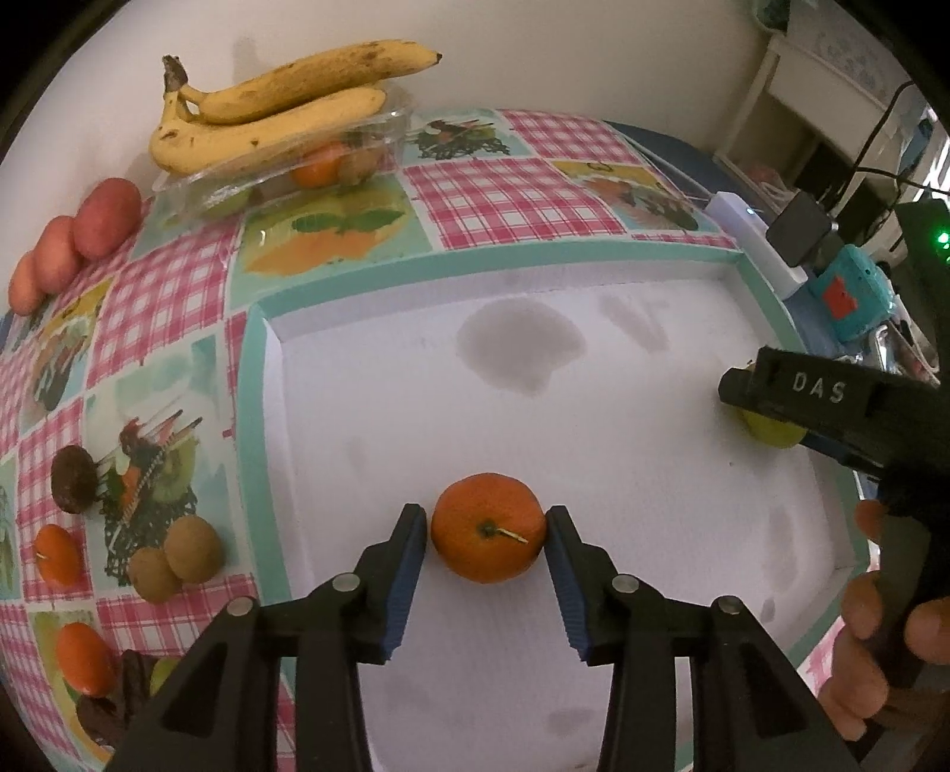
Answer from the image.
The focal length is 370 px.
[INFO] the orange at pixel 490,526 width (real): 3 cm
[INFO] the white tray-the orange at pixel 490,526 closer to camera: the orange
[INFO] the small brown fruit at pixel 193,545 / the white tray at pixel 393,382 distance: 11 cm
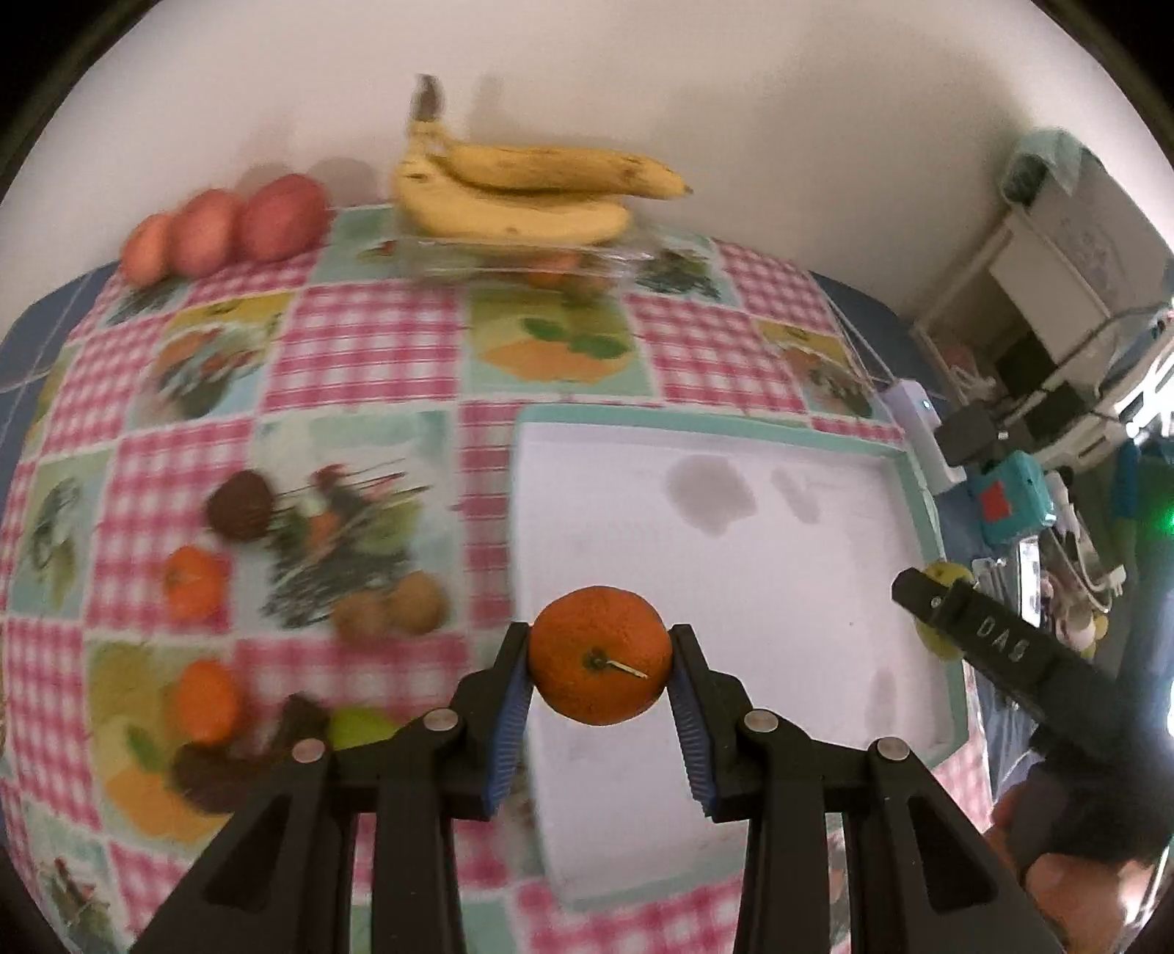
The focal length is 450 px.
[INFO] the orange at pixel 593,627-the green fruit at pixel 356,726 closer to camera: the orange
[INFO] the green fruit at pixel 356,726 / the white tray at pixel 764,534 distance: 23 cm
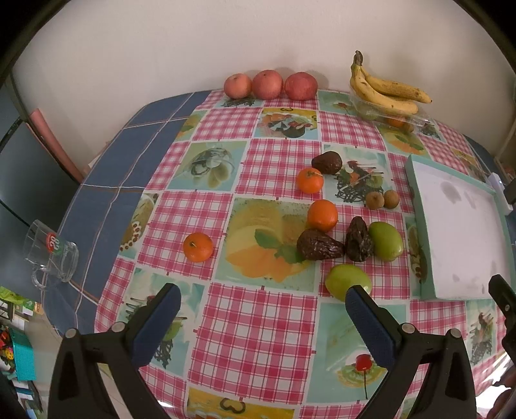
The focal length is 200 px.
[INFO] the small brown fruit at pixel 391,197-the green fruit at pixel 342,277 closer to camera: the green fruit
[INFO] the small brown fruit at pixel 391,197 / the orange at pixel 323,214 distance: 11 cm
